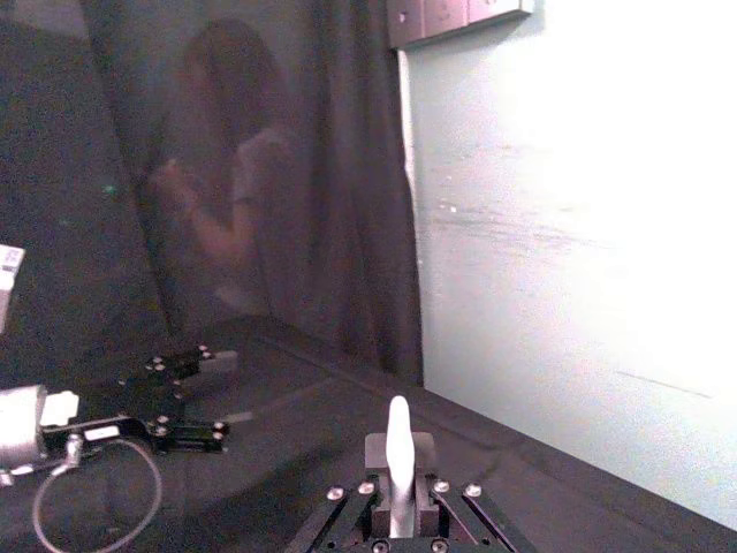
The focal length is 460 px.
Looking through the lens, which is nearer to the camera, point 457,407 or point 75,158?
point 457,407

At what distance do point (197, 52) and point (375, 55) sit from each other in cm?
31.1

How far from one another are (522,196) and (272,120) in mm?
458

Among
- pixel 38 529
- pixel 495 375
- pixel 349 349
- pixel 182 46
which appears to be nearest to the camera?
pixel 38 529

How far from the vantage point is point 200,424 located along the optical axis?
362mm

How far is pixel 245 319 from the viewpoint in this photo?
2.919 feet

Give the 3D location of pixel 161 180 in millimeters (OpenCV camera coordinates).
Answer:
(-346, -163, 759)

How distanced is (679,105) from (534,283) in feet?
1.06

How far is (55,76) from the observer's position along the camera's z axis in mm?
644

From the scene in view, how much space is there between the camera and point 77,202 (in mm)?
694

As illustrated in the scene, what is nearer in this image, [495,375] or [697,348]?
[697,348]

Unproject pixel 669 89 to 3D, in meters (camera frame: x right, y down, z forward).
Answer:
(0.377, -0.235, 0.562)

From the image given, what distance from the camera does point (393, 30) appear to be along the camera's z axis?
81.5 cm

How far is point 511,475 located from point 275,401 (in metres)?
0.30

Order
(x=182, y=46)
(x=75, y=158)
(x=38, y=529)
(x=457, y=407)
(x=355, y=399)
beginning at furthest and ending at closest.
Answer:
1. (x=182, y=46)
2. (x=75, y=158)
3. (x=355, y=399)
4. (x=457, y=407)
5. (x=38, y=529)

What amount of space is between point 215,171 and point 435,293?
0.49 m

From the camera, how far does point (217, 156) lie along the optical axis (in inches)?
31.31

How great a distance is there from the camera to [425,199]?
905 millimetres

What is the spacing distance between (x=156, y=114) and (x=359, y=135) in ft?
1.16

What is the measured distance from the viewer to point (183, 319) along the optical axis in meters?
0.84

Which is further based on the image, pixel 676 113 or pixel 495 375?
pixel 495 375

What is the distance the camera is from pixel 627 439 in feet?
2.33

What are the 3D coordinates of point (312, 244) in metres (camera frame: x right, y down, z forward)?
(-0.109, -0.064, 0.901)
